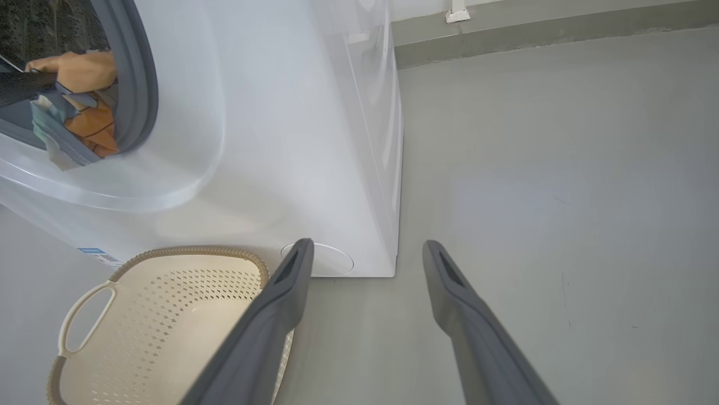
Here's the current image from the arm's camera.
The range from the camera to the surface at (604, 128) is 21 inches.
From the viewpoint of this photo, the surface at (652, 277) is 14 inches away.
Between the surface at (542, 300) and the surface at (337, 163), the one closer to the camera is the surface at (337, 163).
